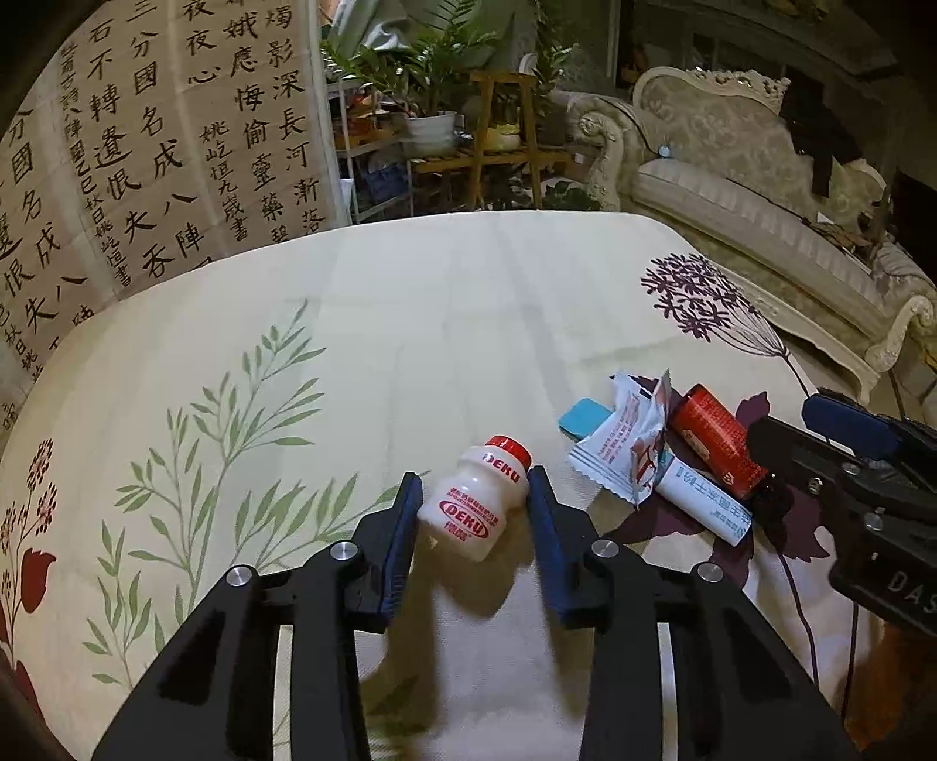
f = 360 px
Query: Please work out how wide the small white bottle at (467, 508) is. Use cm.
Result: approximately 2.0 centimeters
